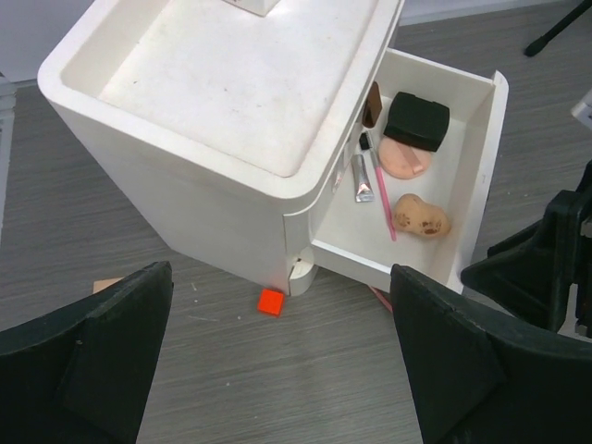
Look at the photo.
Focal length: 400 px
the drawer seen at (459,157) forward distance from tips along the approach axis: 0.264 m
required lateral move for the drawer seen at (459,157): right
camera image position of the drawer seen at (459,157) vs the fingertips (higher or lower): higher
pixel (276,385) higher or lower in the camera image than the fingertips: lower
